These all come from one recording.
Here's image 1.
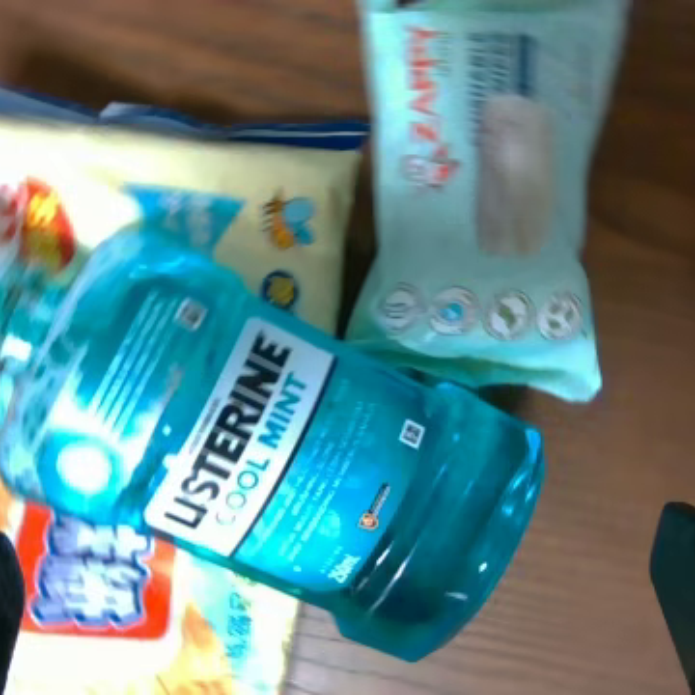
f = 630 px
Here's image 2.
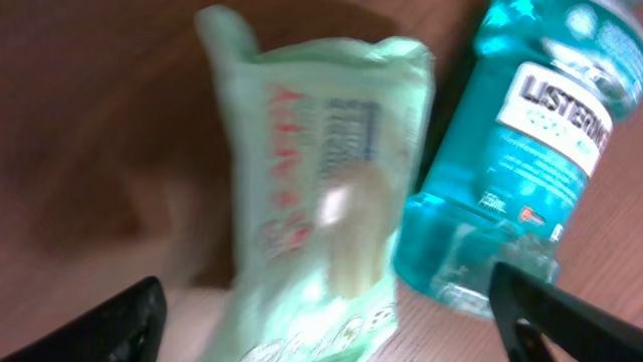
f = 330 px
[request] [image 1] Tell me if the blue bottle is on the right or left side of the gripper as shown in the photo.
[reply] left
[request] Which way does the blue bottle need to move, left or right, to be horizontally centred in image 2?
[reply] left
